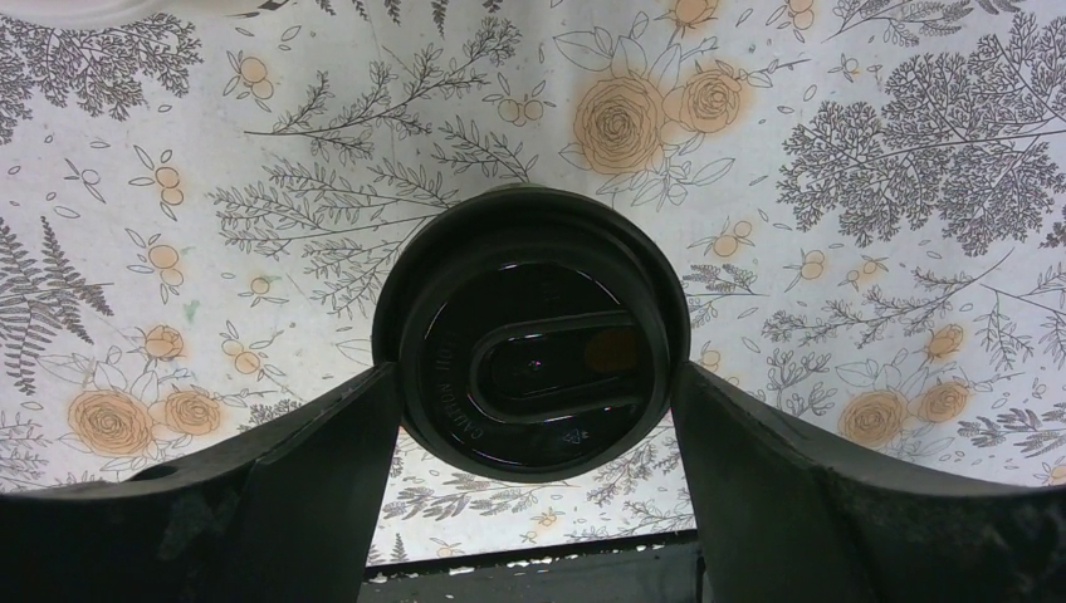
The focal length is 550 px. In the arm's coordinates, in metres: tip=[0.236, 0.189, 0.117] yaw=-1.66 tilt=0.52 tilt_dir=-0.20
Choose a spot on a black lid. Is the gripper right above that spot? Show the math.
Black lid: pixel (531, 319)
Spot straight below the gripper: (535, 374)
Error right in the picture ~ -0.001 m
Error up in the picture ~ 0.018 m
Picture right, in the arm's axes = (cos(yaw), sin(yaw)) = (cos(-1.66), sin(-1.66)) = (-0.089, -0.996)
Picture up, in the arm's axes = (-sin(yaw), cos(yaw)) = (0.996, -0.089)
Move = error right * picture right + error up * picture up = -0.001 * (-0.089, -0.996) + 0.018 * (0.996, -0.089) = (0.018, -0.001) m
New position = tip + move = (0.236, 0.189) + (0.018, -0.001) = (0.254, 0.188) m
Length of the move = sqrt(0.018**2 + (-0.001)**2) = 0.018 m
Lined up (within 0.02 m)? 0.018 < 0.02, so yes
